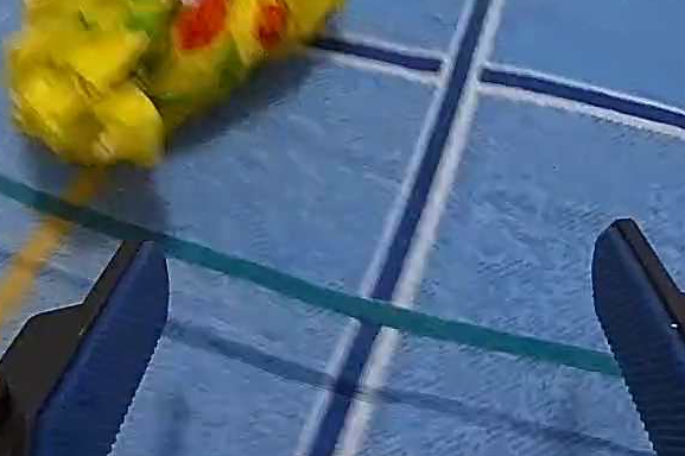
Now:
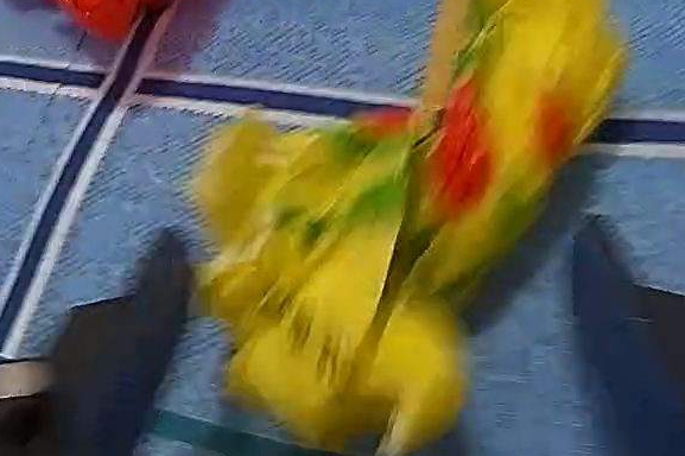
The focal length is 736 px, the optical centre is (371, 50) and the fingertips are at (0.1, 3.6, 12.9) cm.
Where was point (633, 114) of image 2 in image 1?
[354, 38]
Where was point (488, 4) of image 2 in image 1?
out of view
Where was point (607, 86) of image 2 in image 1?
[328, 4]
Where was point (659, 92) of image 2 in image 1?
[381, 29]
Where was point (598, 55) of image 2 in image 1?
out of view
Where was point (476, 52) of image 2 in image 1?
out of view
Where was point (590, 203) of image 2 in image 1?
[301, 84]
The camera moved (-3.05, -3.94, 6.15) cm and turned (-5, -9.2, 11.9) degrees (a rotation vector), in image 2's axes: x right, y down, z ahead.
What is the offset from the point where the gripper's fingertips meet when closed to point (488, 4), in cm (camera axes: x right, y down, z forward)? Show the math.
Same point in image 1: out of view, so can't triangulate
Depth by eye: about 14.8 cm
Right of the camera = (x - centre x) * depth / focal length = (488 - 371) * 14.8 / 736 = 2.4 cm
Down from the camera = (y - centre y) * depth / focal length = (4 - 50) * 14.8 / 736 = -0.9 cm
From the fingertips = (right, down, depth) - fingertips = (2.4, -0.9, 14.8) - (0.1, 3.6, 12.9) = (2.3, -4.5, 1.9) cm
Between the fingers? no
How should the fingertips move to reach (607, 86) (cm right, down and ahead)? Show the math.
Same point in image 1: (328, 4)
Lens distortion: small
With the camera's turn undone = (328, 4) rotated by (5, 9.2, -11.9) degrees = (430, -63)
Shift in x = 430 - 607 = -177 px
Pixels from centre = 430 - 371 = 59 px
Depth = (focal length * move right - pixels from centre * move ahead) / shift = (736 * (-3.05) - 59 * 6.15) / (-177) = (-2244.8 - 362.85) / (-177) = -2607.65 / (-177) = 14.7 cm
Right of the camera: about 4.9 cm
Down from the camera: about 0.7 cm
From the fingertips = (right, down, depth) - fingertips = (4.9, 0.7, 14.7) - (0.1, 3.6, 12.9) = (4.8, -2.9, 1.8) cm
Between the fingers? no
